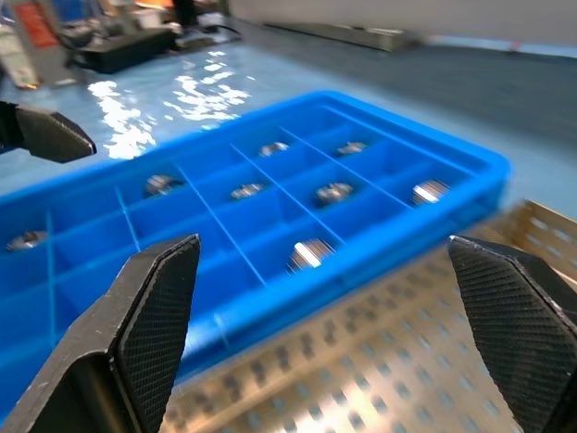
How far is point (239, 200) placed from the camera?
0.296m

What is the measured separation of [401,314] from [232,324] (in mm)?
111

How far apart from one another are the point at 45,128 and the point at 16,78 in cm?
83.5

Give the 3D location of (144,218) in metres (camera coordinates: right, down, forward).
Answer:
(-0.115, 0.002, 0.290)

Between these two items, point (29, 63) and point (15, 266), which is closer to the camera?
point (15, 266)

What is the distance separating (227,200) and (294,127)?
0.118 metres

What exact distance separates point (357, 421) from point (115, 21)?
1.252 m

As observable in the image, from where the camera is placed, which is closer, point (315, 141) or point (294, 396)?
point (294, 396)

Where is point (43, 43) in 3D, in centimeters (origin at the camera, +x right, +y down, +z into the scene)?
(-52.2, -37.0, 76.3)

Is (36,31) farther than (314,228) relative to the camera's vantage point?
Yes

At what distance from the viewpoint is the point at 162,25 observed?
111.2 centimetres

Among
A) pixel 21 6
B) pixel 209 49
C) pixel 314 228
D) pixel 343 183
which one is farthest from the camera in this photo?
pixel 209 49

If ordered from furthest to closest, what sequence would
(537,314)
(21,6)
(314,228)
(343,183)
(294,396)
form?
1. (21,6)
2. (343,183)
3. (314,228)
4. (294,396)
5. (537,314)

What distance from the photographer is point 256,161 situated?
1.056 feet

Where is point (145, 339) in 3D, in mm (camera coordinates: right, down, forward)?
(-26, 23, 66)

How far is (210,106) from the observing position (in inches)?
22.61

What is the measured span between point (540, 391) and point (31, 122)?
240mm

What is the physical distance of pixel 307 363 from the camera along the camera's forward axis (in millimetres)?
203

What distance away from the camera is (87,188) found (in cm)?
30.8

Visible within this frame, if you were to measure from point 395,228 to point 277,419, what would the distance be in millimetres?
118

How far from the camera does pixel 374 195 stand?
26.4 cm

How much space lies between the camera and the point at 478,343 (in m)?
0.089

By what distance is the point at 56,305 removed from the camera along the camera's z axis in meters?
0.223
